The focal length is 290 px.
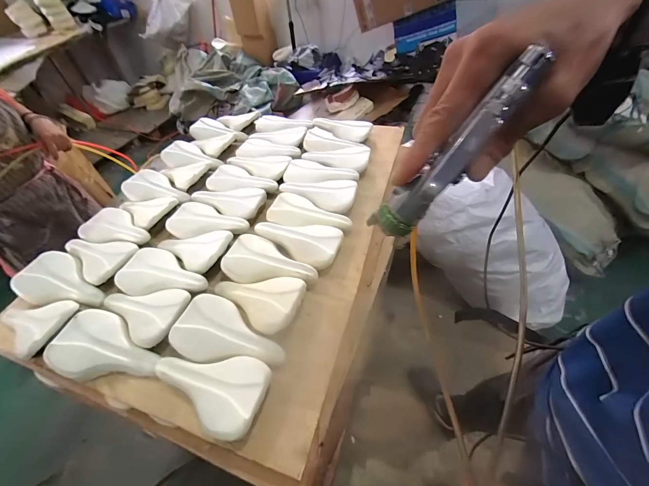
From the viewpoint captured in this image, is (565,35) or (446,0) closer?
(565,35)

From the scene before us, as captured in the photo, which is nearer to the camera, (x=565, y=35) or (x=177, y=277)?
(x=565, y=35)

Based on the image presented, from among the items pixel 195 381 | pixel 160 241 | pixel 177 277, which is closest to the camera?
pixel 195 381

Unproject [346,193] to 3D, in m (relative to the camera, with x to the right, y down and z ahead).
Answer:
(0.061, -0.140, 0.824)

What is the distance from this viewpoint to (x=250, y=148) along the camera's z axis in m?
1.05

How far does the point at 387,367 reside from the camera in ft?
4.55

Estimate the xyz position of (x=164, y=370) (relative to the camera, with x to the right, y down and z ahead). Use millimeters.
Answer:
(-293, 233, 537)

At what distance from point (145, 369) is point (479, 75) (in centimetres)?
68.0

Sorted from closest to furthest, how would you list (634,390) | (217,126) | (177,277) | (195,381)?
(634,390), (195,381), (177,277), (217,126)

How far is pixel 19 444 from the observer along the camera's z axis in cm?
127.3

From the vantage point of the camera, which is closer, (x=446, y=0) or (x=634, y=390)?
(x=634, y=390)

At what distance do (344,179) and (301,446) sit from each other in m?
0.66

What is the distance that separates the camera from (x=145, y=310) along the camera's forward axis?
2.038 feet

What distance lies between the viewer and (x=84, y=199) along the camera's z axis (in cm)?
124.0

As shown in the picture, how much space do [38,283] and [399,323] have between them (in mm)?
1373

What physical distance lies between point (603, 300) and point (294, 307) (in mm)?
1713

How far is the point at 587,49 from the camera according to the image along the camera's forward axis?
0.17 m

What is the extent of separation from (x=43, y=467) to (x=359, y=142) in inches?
74.87

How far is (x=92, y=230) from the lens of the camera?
820 millimetres

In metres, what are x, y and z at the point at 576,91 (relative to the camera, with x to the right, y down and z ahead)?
(0.146, -0.088, 0.170)

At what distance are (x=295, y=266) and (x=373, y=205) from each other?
30.6cm

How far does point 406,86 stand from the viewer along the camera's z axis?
7.007 ft

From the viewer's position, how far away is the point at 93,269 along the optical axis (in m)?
0.72
